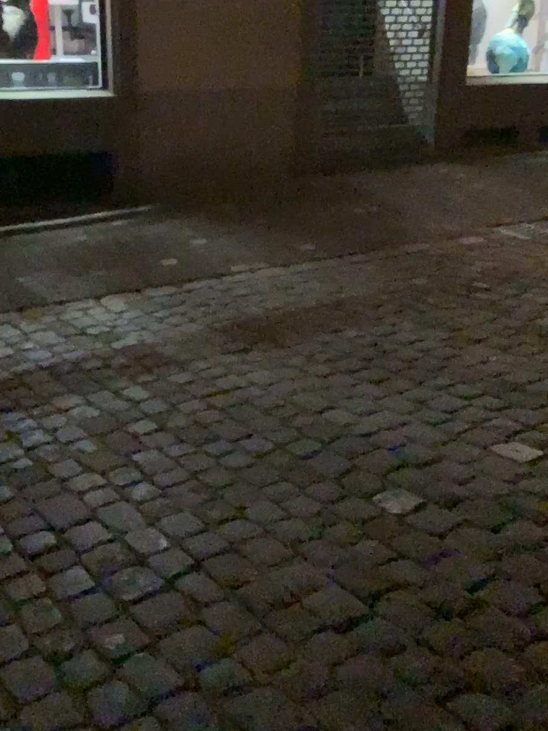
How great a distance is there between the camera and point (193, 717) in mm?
2082

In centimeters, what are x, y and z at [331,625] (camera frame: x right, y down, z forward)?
(14, 61, 236)

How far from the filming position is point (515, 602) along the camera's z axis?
7.92 ft

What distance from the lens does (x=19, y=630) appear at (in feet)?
7.94

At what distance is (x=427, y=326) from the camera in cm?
460

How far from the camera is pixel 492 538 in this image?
2723 mm

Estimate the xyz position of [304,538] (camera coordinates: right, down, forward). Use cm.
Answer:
(8, 48, 278)

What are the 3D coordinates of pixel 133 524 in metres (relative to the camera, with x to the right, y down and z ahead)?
(-0.41, 0.47, 2.91)

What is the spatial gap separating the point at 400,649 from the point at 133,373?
86.5 inches

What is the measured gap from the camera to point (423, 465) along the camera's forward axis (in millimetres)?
3209

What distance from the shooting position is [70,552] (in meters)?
2.77

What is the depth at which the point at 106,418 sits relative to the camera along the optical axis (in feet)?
12.2

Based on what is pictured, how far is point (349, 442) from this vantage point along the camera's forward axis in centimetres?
341
